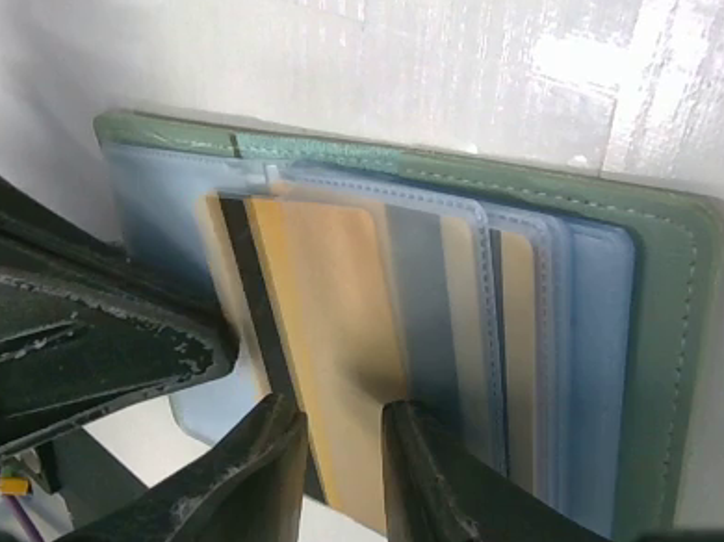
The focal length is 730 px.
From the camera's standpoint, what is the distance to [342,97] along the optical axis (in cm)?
14.8

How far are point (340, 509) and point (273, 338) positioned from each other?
2.11 inches

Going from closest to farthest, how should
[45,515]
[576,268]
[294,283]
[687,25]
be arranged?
[687,25]
[576,268]
[294,283]
[45,515]

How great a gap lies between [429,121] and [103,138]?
0.11 m

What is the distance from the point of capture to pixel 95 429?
1.054 feet

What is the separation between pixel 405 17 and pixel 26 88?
0.477ft

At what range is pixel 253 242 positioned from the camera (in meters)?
0.17

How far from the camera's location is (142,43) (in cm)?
18.1

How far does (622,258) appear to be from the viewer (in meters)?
0.12

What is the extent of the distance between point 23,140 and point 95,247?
0.08m

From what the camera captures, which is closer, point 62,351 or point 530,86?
point 530,86

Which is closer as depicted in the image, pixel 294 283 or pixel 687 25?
pixel 687 25

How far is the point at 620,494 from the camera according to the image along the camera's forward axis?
13.9 cm

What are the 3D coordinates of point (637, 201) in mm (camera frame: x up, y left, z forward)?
(11, -42, 115)

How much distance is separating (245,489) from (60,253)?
0.11 metres

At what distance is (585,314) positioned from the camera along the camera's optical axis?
12.6 cm

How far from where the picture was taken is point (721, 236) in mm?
111

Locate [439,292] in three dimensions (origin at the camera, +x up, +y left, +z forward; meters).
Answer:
(-0.004, -0.015, 0.142)

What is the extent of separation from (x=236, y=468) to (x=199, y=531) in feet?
0.07

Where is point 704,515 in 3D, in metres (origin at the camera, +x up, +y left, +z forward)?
(-0.044, -0.063, 0.133)

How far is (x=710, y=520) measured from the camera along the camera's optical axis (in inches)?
5.22

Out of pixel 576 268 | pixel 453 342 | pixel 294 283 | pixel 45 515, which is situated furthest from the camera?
pixel 45 515

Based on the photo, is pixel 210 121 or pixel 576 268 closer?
pixel 576 268
